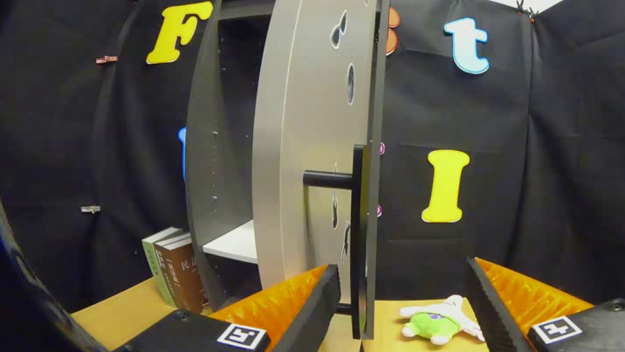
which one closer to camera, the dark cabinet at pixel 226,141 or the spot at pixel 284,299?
It's the spot at pixel 284,299.
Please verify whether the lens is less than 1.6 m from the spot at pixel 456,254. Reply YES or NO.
YES
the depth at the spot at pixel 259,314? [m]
I'd say 0.093 m.
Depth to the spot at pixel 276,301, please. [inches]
About 4.1 in from the camera.
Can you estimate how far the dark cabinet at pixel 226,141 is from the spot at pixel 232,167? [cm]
roughly 7.7 cm
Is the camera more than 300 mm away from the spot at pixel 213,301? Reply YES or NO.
YES
